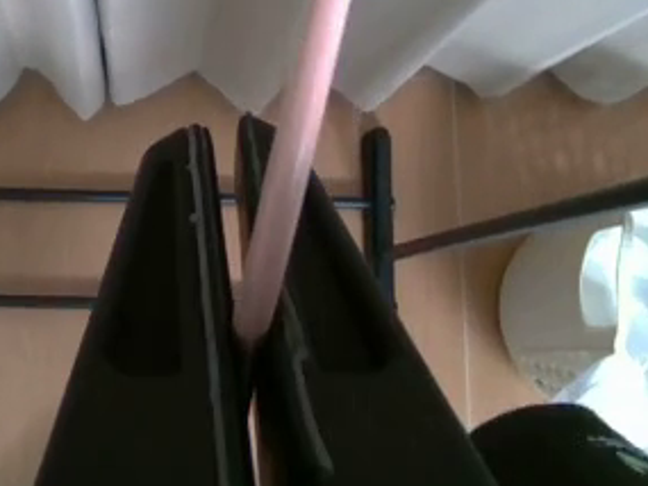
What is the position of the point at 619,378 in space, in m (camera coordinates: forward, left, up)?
(0.923, -0.317, -0.147)

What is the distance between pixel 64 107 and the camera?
1.16 m

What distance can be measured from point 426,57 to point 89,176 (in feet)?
1.78

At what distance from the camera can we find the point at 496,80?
4.093ft

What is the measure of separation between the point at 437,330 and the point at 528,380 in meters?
0.15

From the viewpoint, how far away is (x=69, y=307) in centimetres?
111.5

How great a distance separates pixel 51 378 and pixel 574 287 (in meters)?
0.73

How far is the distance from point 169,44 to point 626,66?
68.6 cm

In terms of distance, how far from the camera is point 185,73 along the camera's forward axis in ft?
3.82

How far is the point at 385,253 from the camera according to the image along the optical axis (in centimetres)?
120.8

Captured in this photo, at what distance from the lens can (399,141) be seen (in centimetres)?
129.5

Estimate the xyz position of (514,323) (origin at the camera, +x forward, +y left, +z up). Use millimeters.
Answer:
(1202, -274, -117)

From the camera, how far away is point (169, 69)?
1098 mm

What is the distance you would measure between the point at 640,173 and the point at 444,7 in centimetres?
63.3

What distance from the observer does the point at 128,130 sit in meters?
1.19

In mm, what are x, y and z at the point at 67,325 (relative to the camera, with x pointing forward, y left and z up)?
(1116, 394, -130)

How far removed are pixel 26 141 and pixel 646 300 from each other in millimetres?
1021

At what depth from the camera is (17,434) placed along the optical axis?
107.0cm
